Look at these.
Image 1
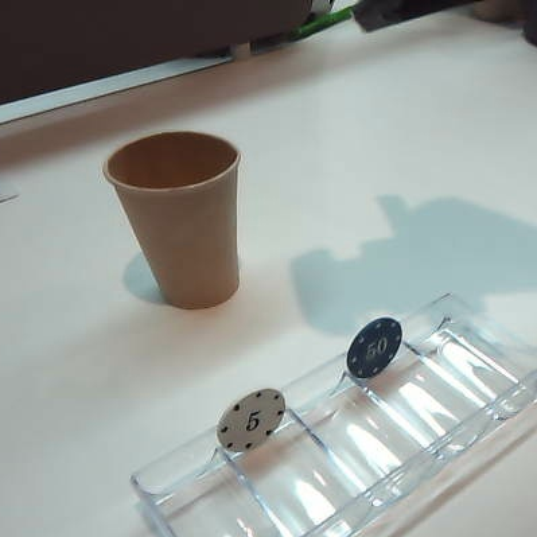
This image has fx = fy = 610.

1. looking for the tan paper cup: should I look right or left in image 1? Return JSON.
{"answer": "left"}
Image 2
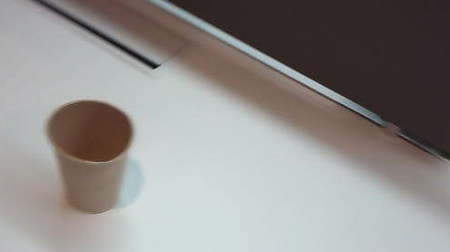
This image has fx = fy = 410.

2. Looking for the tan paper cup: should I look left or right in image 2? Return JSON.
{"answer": "left"}
